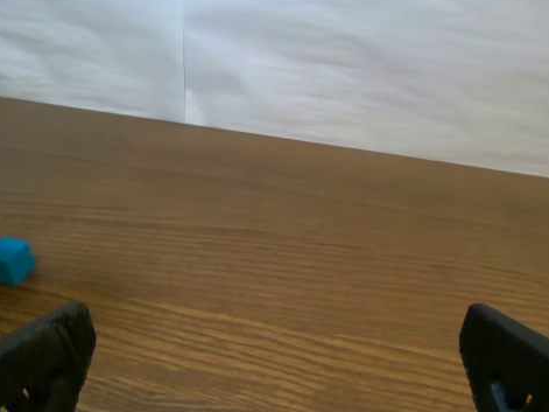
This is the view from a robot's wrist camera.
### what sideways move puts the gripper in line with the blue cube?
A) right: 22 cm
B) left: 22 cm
B) left: 22 cm

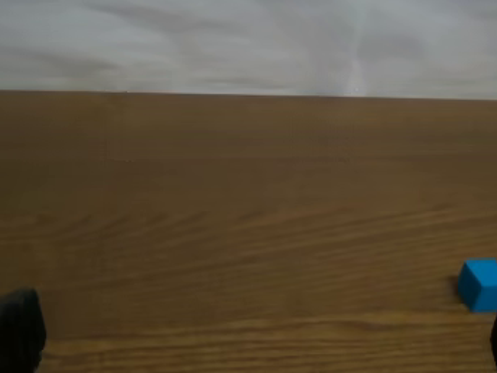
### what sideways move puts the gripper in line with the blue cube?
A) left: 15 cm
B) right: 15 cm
B) right: 15 cm

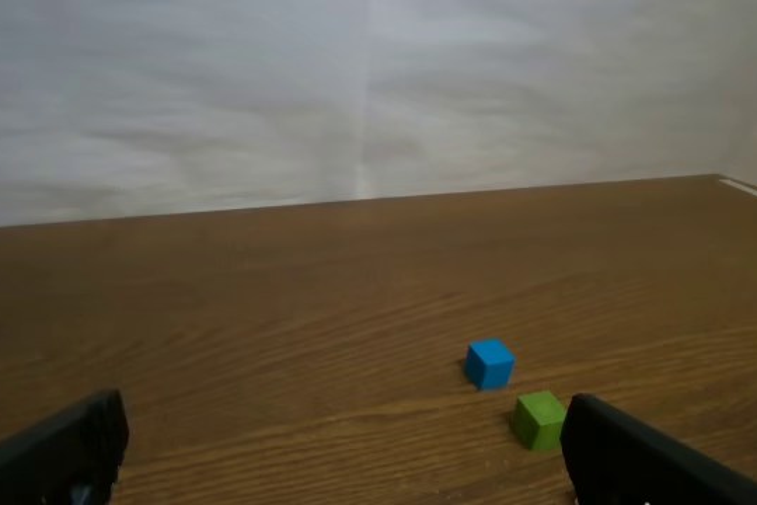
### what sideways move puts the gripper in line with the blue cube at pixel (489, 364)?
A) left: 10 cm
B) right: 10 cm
B) right: 10 cm

